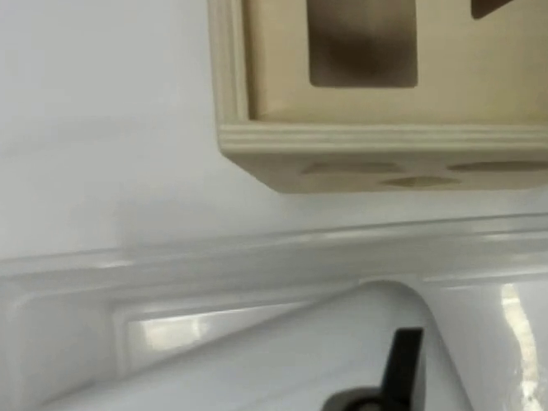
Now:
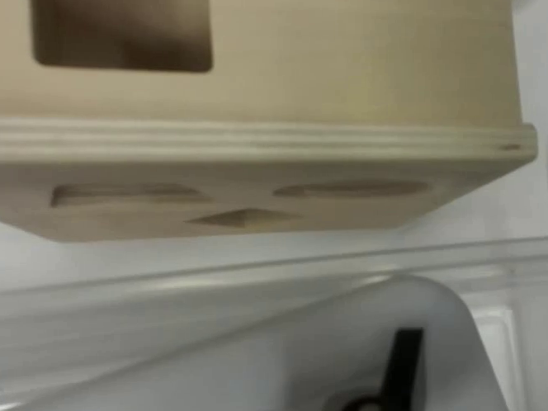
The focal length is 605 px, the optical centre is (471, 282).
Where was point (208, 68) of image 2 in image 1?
[414, 84]
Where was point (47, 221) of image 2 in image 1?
[290, 181]
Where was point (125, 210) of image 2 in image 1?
[341, 177]
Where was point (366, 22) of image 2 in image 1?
[524, 45]
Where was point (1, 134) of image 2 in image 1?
[298, 135]
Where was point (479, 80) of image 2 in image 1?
out of view
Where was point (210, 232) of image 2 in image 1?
[387, 190]
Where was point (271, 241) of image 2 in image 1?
[429, 198]
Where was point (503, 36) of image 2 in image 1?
out of view
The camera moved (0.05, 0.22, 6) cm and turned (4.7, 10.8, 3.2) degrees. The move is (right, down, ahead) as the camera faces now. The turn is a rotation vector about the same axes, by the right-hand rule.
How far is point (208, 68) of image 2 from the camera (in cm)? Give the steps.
Match in image 1: (414, 84)
Lens distortion: small
Corrected for the turn = (414, 84) rotated by (-4.7, -10.8, -3.2) degrees = (288, 138)
Disparity in x = 288 - 208 = 80 px
Pixels from centre = 288 - 471 = -183 px
Depth = (focal length × move right - pixels from centre × move ahead) / disparity = (605 × 0.05 - (-183) × 6) / 80 = (30.25 - (-1098)) / 80 = 1128.25 / 80 = 14.1 cm
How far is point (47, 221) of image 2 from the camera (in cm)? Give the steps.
Match in image 1: (290, 181)
Lens distortion: small
Corrected for the turn = (290, 181) rotated by (-4.7, -10.8, -3.2) degrees = (155, 240)
Disparity in x = 155 - 47 = 108 px
Pixels from centre = 155 - 471 = -316 px
Depth = (focal length × move right - pixels from centre × move ahead) / disparity = (605 × 0.05 - (-316) × 6) / 108 = (30.25 - (-1896)) / 108 = 1926.25 / 108 = 17.8 cm
